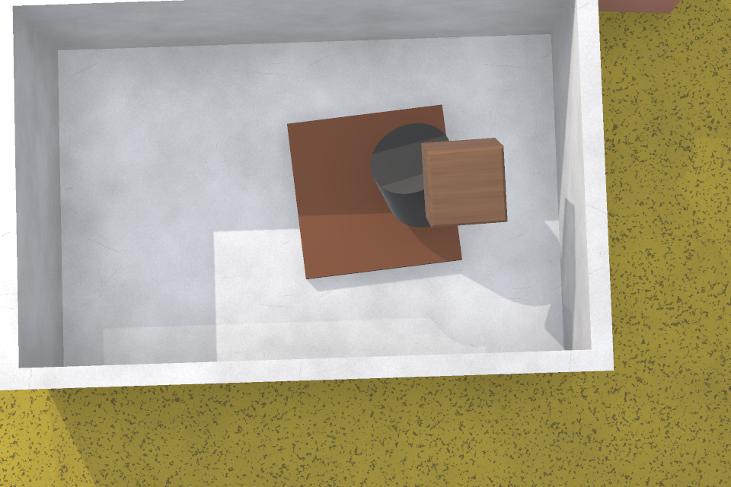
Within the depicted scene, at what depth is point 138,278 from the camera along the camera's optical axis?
926mm

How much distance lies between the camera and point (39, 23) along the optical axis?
0.862 m

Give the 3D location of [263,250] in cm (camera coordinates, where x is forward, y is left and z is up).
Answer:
(92.7, 5.7, -0.4)

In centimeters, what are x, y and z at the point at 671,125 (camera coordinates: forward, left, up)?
(93.4, -17.3, 6.7)

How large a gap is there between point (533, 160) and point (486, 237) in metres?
0.051

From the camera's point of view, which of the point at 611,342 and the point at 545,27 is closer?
the point at 611,342

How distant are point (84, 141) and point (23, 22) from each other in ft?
0.342

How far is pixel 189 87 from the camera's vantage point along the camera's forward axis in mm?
934

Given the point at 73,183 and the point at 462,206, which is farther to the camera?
the point at 73,183

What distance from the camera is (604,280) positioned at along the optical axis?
2.649 ft

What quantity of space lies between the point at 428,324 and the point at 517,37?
0.170 m

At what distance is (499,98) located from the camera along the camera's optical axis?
0.932 metres

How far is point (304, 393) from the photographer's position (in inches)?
36.37

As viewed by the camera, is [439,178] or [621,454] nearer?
[439,178]

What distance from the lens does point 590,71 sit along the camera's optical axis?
0.815 m

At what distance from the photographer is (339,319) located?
924mm

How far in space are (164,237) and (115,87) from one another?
3.52 inches
